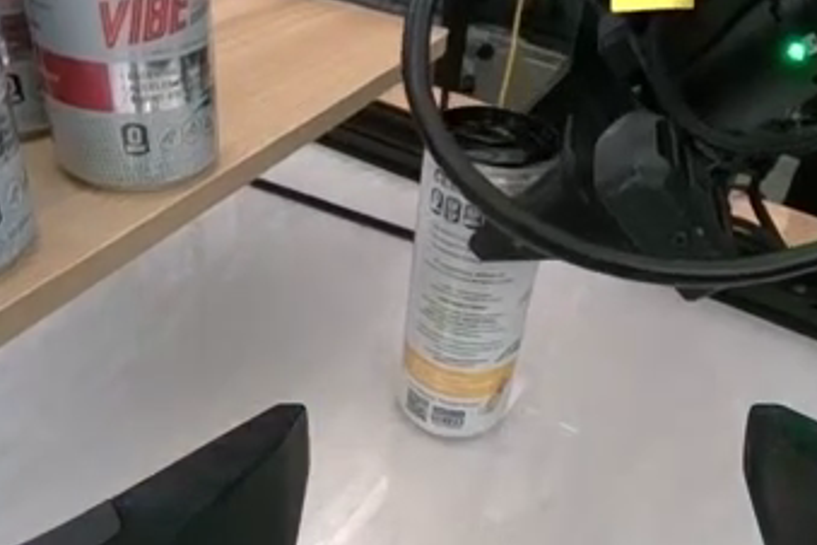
What lateral correction lines the TCP up with the yellow-orange label at pixel 459,377? Answer: Left by 7 millimetres.
How far must I push the gripper forward so the fingertips line up with the yellow-orange label at pixel 459,377? Answer: Around 238 millimetres.
